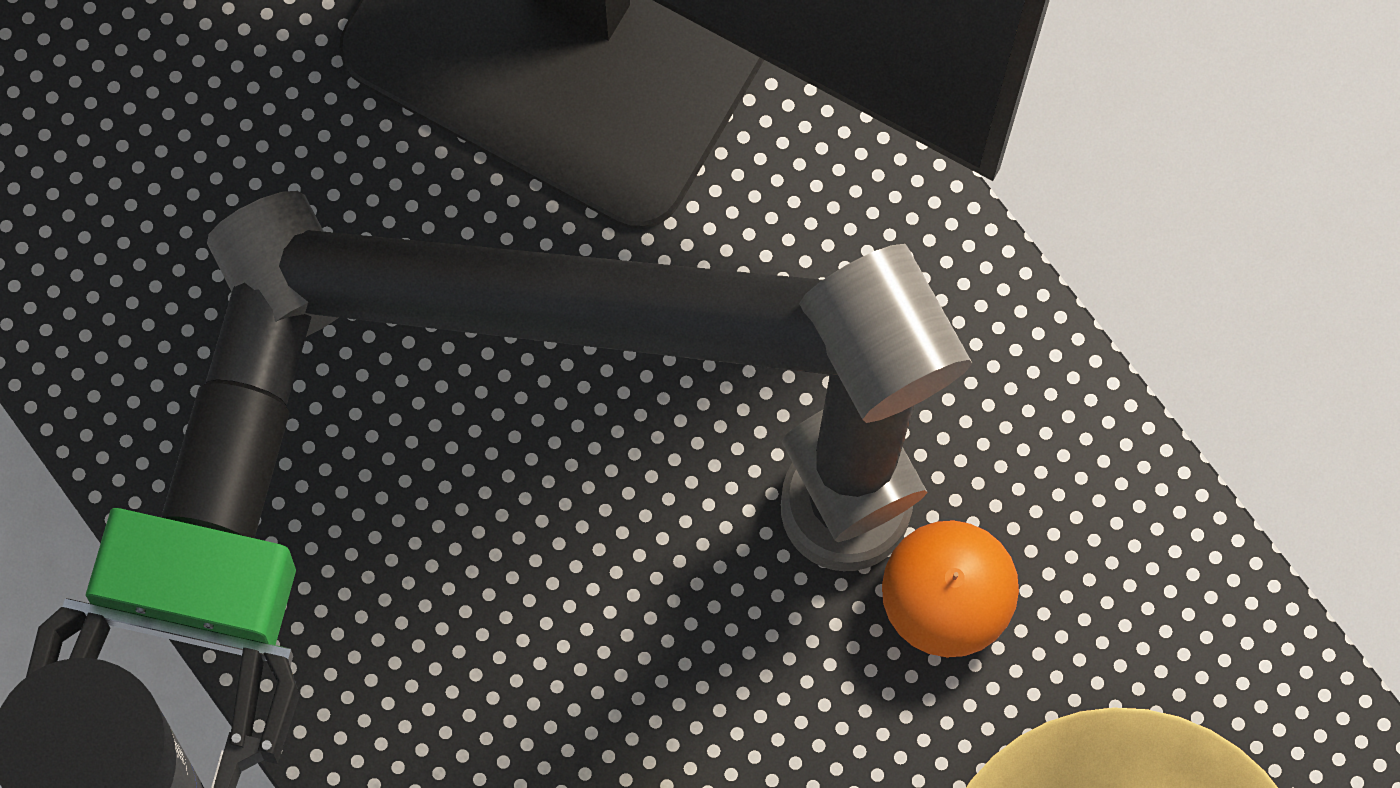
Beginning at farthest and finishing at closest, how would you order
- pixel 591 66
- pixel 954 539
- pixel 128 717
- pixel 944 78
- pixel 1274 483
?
pixel 1274 483 > pixel 591 66 > pixel 954 539 > pixel 944 78 > pixel 128 717

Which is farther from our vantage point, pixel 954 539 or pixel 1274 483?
pixel 1274 483

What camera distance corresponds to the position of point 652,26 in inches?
75.98

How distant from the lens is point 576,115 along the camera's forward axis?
6.292ft

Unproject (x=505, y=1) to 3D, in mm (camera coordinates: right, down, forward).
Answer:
(-112, -226, 1933)

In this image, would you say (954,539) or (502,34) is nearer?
(954,539)

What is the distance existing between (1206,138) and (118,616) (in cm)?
124.2

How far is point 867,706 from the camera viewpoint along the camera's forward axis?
1.850m

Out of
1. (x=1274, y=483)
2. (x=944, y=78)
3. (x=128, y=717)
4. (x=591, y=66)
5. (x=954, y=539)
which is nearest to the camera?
(x=128, y=717)

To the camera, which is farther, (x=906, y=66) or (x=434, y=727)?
(x=434, y=727)

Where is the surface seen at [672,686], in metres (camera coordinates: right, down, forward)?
(-0.015, 0.162, 1.852)

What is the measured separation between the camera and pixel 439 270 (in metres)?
1.619

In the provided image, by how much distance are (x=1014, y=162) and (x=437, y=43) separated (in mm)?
803

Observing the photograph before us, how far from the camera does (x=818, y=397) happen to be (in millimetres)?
1890

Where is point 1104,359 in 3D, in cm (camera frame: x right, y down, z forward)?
(22.8, -1.9, 189.5)

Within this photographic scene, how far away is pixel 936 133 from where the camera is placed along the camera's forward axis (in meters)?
1.737

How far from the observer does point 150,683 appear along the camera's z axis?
99.69 inches

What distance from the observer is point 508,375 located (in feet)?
6.211

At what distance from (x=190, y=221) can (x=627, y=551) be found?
12.40 inches

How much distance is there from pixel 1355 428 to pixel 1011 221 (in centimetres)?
75.0

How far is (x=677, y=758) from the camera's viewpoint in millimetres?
1843

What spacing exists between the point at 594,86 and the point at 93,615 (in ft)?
1.537

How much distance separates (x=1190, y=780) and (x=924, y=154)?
38.6 cm
